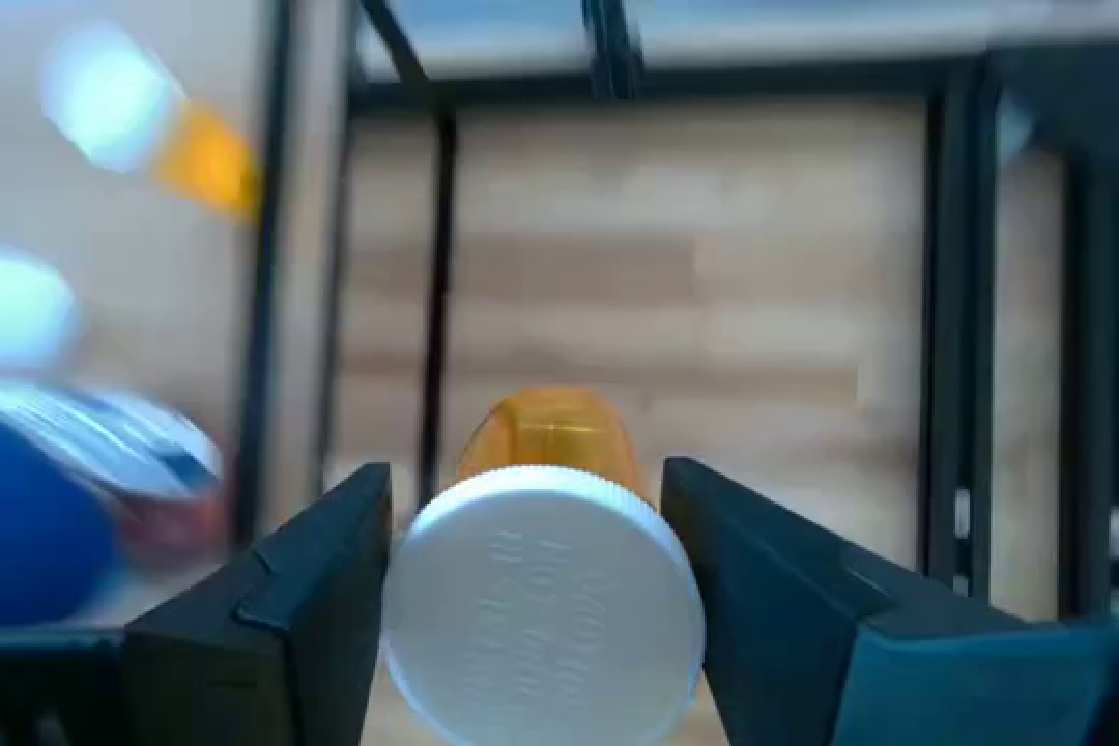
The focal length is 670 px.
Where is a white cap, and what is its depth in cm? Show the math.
Position in the image: (546, 610)
Opposite edges: (384, 606), (701, 606)
Size in pixels = 701 − 384 = 317 px
Real size ≈ 4.1 cm
Distance = focal length × real size / size in pixels = 670 × 4.1 / 317 = 8.7 cm
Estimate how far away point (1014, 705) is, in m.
0.045
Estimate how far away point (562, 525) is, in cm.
8.3
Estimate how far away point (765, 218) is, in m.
0.326
